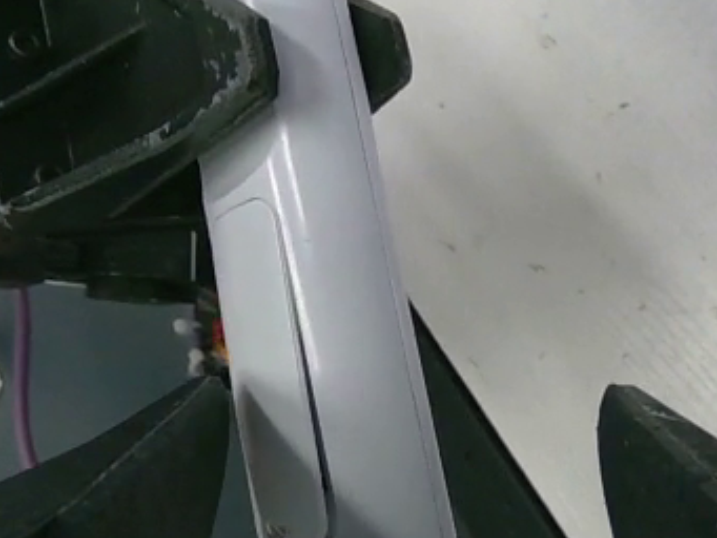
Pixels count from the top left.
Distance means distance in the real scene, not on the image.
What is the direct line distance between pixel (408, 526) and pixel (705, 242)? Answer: 230mm
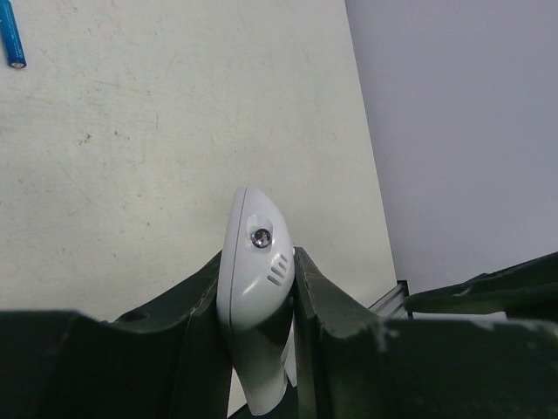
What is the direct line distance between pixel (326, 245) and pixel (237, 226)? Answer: 450mm
